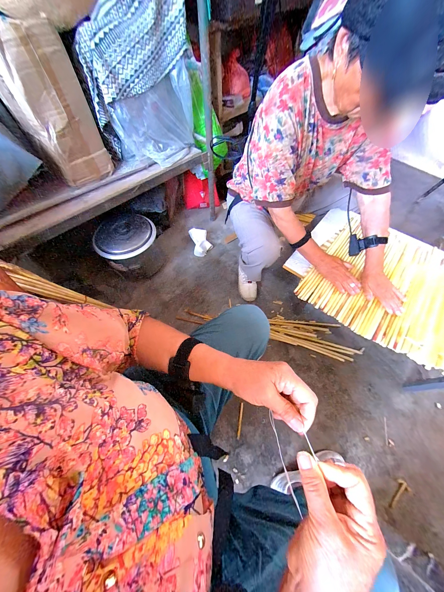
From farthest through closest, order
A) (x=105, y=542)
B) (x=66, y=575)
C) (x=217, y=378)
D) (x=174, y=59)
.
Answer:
(x=174, y=59), (x=217, y=378), (x=105, y=542), (x=66, y=575)

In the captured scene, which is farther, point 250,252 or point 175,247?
point 175,247

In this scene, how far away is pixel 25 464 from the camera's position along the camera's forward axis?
0.443 ft

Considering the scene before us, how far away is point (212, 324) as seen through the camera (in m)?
0.45

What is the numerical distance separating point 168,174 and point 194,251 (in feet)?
1.26

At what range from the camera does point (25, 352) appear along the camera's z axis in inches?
7.27

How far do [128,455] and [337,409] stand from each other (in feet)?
2.69

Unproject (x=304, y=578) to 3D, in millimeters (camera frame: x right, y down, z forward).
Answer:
(71, 244, 172)

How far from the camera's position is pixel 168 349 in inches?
12.87

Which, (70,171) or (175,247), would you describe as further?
(175,247)

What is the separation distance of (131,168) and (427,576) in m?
1.40

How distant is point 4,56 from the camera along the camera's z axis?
0.47 meters

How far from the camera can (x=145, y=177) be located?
835 mm

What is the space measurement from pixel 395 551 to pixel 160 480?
0.66 metres

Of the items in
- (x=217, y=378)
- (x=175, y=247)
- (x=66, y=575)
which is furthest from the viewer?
(x=175, y=247)

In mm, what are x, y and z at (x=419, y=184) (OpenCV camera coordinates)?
(1548, -875, 1567)

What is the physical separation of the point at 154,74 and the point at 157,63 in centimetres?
3.2

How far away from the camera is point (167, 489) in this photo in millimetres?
202

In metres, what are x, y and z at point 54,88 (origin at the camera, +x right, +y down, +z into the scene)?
(-0.476, -0.590, 0.567)

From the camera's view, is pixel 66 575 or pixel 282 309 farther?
pixel 282 309

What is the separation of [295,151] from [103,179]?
2.298ft

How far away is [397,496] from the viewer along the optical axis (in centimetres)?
65.8

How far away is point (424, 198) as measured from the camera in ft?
4.71
